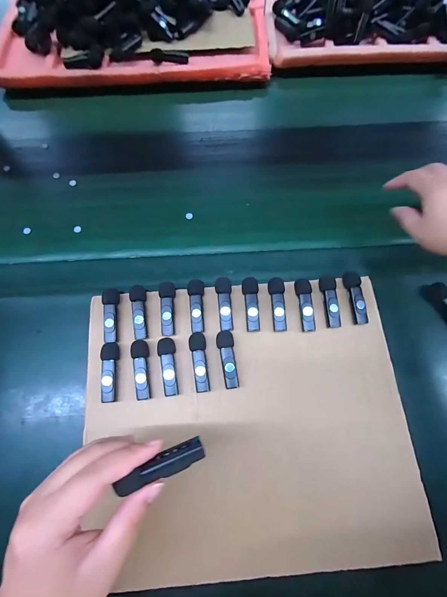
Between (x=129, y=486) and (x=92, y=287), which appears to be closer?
(x=129, y=486)

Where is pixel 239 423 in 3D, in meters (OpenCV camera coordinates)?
(0.018, 0.136, 0.310)

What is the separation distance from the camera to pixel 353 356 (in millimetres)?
331

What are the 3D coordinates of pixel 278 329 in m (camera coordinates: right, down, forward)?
(0.064, 0.037, 0.335)

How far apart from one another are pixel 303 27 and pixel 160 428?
712 mm

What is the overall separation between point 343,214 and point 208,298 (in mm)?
249

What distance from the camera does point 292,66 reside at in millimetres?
532

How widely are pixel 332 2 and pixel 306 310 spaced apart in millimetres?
561

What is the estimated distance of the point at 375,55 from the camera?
521 millimetres

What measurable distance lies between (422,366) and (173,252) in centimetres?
38.2

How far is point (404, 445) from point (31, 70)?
0.792 metres

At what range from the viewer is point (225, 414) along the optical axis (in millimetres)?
313

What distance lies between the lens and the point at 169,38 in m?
0.514

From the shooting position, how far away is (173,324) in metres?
0.337

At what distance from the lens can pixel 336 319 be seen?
1.101 ft

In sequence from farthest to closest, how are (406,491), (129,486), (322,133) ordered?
(322,133)
(406,491)
(129,486)

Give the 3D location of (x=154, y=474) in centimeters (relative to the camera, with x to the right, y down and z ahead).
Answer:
(-4.7, 12.0, 19.4)

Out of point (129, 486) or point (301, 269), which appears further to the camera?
point (301, 269)

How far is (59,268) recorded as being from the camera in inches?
15.98

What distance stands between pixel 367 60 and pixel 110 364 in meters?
0.671

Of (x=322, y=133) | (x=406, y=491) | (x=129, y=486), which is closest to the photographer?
(x=129, y=486)

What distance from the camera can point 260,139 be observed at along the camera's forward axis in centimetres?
48.7

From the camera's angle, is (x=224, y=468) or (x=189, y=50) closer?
(x=224, y=468)
